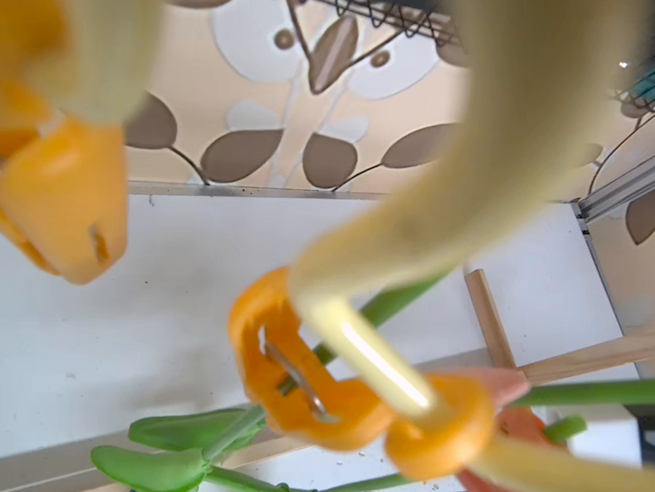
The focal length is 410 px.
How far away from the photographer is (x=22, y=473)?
0.295m

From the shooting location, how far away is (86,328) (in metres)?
0.355

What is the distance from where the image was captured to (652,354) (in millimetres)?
354

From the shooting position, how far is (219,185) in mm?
476

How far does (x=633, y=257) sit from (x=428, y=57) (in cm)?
56.9

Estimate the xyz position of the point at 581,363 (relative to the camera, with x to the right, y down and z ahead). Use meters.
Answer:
(0.261, 0.114, 0.408)

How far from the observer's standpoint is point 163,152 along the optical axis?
419 millimetres

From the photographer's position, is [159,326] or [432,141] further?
[432,141]

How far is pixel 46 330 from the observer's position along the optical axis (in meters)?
0.342

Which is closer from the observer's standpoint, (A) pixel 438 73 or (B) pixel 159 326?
(B) pixel 159 326

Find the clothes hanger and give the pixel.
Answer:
(524, 49)

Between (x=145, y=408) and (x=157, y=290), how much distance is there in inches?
4.05

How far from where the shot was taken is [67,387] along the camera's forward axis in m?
0.330

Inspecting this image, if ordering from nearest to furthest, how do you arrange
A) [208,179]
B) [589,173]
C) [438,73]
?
[438,73]
[208,179]
[589,173]

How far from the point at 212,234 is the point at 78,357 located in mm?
165

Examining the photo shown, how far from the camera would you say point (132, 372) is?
0.353 m

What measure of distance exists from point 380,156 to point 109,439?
1.280 ft

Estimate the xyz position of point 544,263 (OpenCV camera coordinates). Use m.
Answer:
(0.334, 0.027, 0.626)
